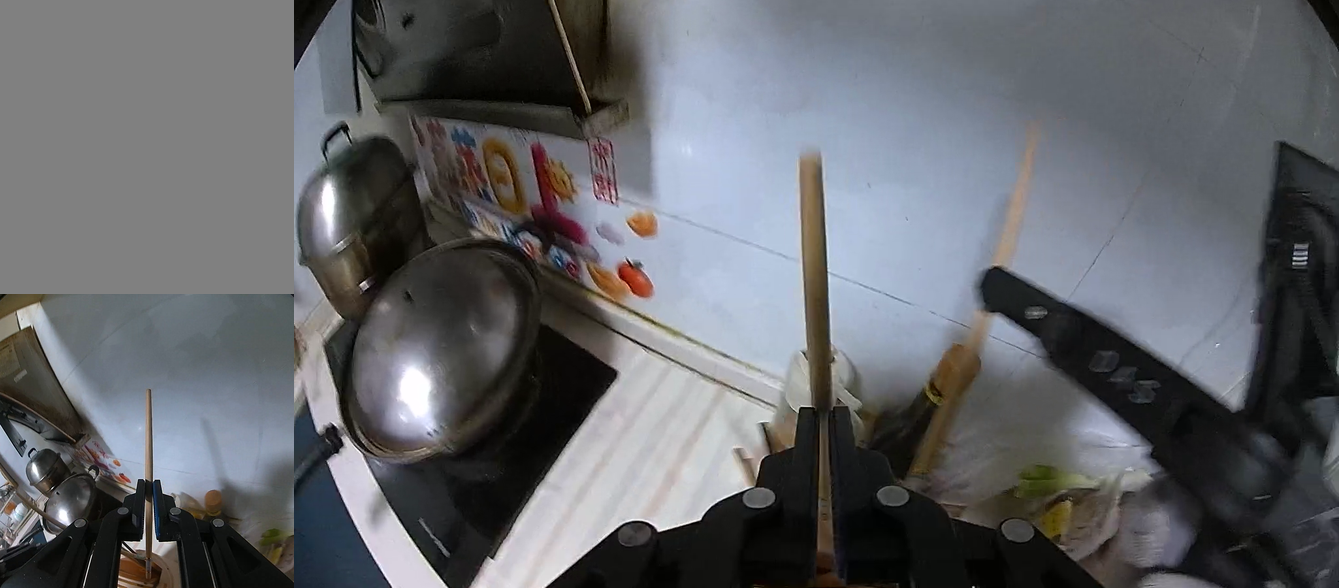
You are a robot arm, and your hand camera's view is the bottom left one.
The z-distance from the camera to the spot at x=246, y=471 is 20.1 centimeters.
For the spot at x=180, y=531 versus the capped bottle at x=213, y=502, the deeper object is the capped bottle at x=213, y=502.
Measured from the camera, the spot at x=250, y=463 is 18.6 centimeters away.
